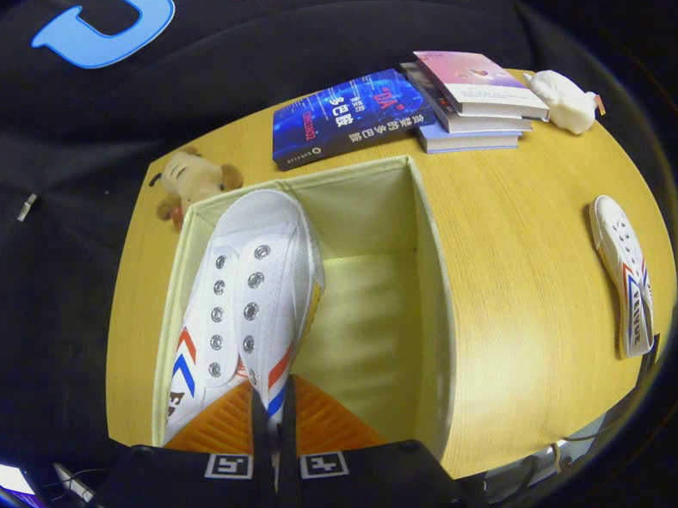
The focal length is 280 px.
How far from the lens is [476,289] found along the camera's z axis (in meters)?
0.29

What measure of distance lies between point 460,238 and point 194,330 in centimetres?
30.7

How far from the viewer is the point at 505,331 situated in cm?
26.1

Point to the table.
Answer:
(517, 307)

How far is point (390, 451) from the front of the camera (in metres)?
0.07

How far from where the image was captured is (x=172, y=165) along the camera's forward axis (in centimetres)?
48.7

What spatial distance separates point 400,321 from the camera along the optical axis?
29.8cm

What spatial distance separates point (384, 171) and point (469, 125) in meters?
0.27

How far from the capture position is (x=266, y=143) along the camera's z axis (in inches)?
20.73

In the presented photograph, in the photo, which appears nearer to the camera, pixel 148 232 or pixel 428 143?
pixel 428 143

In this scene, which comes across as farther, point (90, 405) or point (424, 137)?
point (90, 405)

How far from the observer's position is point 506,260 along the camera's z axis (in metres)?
0.30

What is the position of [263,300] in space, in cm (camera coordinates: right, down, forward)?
(-3.8, 2.7, 13.9)

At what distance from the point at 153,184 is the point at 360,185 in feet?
2.31

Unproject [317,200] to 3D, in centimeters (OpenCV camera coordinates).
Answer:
(-1.7, -5.1, 23.0)

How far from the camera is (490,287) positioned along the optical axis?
0.29 m

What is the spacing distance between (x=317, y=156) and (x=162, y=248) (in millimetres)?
368

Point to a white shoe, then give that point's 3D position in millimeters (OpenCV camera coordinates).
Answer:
[247,307], at (-47, 32, 139)

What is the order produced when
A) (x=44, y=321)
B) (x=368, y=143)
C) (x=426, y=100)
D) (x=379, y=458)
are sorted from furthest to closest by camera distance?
(x=44, y=321), (x=368, y=143), (x=426, y=100), (x=379, y=458)

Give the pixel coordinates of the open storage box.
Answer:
(432,290)
